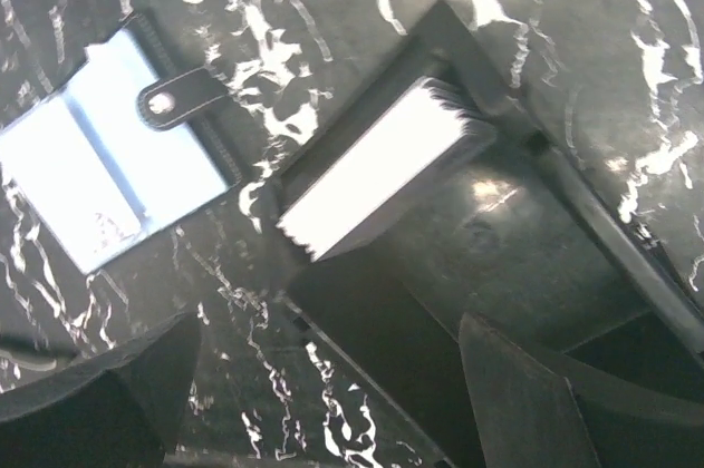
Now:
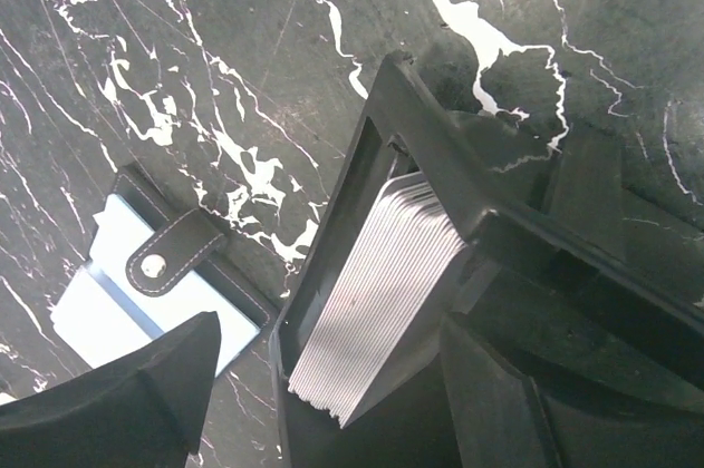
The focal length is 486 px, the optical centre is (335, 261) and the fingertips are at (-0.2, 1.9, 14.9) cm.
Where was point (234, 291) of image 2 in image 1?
[216, 150]
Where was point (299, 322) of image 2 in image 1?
[293, 177]
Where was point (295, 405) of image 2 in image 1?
[279, 238]
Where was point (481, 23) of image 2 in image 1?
out of view
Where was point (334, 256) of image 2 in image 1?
[350, 127]
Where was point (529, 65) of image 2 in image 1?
[507, 33]
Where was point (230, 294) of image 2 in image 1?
[212, 151]
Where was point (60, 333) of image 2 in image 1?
[0, 156]
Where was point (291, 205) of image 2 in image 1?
[295, 88]
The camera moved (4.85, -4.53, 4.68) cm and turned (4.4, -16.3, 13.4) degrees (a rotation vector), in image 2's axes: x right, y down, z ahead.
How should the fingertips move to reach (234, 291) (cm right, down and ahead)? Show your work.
In image 1: (216, 150)
Lens distortion: small
Corrected for the turn = (216, 150) rotated by (-4.4, 16.3, -13.4) degrees = (339, 205)
Parallax in x = 339 - 234 = 105 px
Pixels from centre = 339 - 335 = 4 px
Depth = (focal length * move right - pixels from centre * move ahead) / parallax = (486 * 4.85 - 4 * 4.68) / 105 = (2357.1 - 18.72) / 105 = 2338.38 / 105 = 22.3 cm
Right of the camera = (x - centre x) * depth / focal length = (234 - 335) * 22.3 / 486 = -4.6 cm
Down from the camera = (y - centre y) * depth / focal length = (291 - 261) * 22.3 / 486 = 1.4 cm
From the fingertips = (right, down, depth) - fingertips = (-4.6, 1.4, 22.3) - (-0.2, 1.9, 14.9) = (-4.4, -0.5, 7.4) cm
Is that point where the fingertips would close? no
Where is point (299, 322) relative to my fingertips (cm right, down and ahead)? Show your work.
In image 1: (293, 177)
Lens distortion: small
Corrected for the turn = (293, 177) rotated by (-4.4, 16.3, -13.4) degrees = (417, 210)
Parallax in x = 417 - 299 = 118 px
Pixels from centre = 417 - 335 = 82 px
Depth = (focal length * move right - pixels from centre * move ahead) / parallax = (486 * 4.85 - 82 * 4.68) / 118 = (2357.1 - 383.76) / 118 = 1973.34 / 118 = 16.7 cm
Right of the camera = (x - centre x) * depth / focal length = (299 - 335) * 16.7 / 486 = -1.2 cm
Down from the camera = (y - centre y) * depth / focal length = (322 - 261) * 16.7 / 486 = 2.1 cm
From the fingertips = (right, down, depth) - fingertips = (-1.2, 2.1, 16.7) - (-0.2, 1.9, 14.9) = (-1.0, 0.2, 1.8) cm
Is that point where the fingertips would close? maybe
